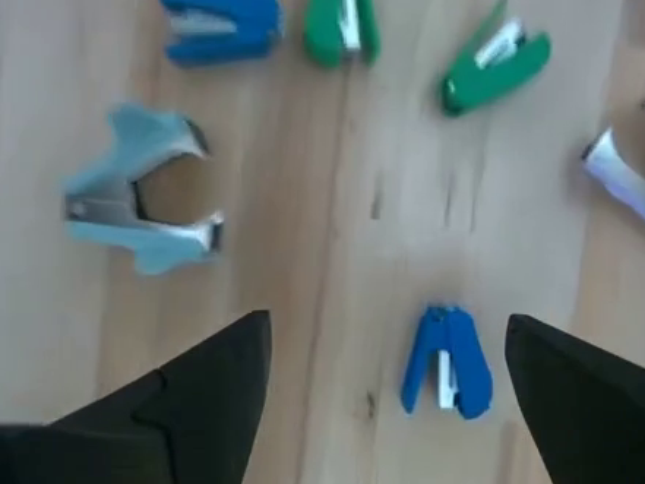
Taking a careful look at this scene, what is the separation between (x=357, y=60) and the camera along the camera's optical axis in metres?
0.173

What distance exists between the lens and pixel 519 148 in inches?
6.88

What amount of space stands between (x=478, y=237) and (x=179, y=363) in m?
0.129

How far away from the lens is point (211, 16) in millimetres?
158

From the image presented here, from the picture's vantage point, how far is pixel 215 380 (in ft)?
0.241

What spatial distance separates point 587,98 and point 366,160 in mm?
87

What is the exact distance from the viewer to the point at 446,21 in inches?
6.81

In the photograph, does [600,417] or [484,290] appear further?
[484,290]

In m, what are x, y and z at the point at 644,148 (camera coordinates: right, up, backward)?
(0.124, 0.036, -0.176)

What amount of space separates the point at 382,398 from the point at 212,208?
0.310ft

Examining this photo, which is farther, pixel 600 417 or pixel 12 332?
pixel 12 332

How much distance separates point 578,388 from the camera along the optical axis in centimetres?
7.4

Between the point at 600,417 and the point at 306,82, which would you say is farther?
the point at 306,82

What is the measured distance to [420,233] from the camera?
0.575 feet

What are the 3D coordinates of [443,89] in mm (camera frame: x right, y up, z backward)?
(43, 54, -167)

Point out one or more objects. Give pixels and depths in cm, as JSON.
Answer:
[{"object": "light blue stapler remover", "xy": [103, 193], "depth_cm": 15.8}]

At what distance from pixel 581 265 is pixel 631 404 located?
129 mm

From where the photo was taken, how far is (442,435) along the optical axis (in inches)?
7.00
